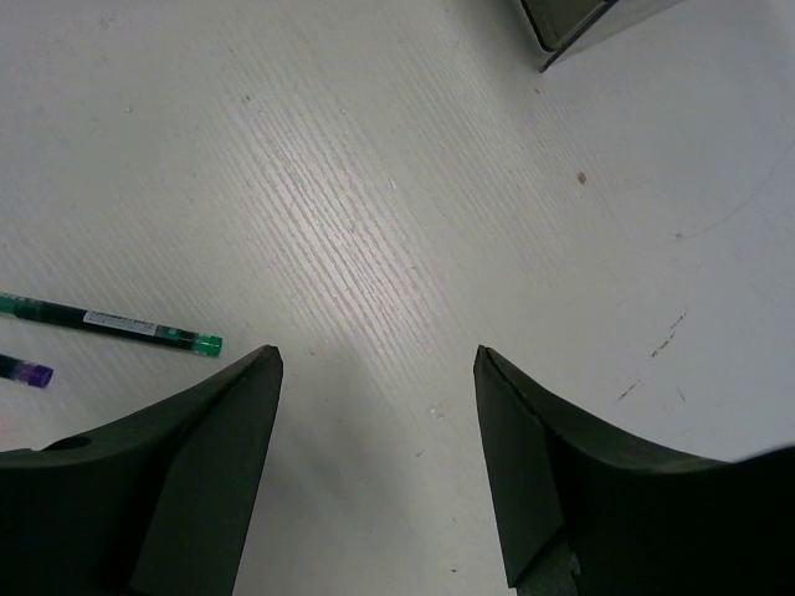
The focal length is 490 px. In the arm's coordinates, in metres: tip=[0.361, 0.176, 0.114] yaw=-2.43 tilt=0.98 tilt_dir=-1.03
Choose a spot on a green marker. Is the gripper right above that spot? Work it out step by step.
Green marker: at (40, 311)
Where the gripper would land: (338, 351)
Gap right in the image ≈ -0.132 m
Gap up in the image ≈ 0.017 m
Image right, in the arm's axes = (cos(yaw), sin(yaw)) = (cos(-2.43), sin(-2.43)) = (-0.757, -0.653)
Image up, in the arm's axes = (-sin(yaw), cos(yaw)) = (0.653, -0.757)
Move = gap right × image right + gap up × image up = -0.132 × (-0.757, -0.653) + 0.017 × (0.653, -0.757) = (0.111, 0.073) m
New position = tip + move = (0.361, 0.176) + (0.111, 0.073) = (0.472, 0.249) m
Distance to move = √(0.111² + 0.073²) = 0.133 m
Lined up (within 0.02 m)? 0.133 ≥ 0.02, so no
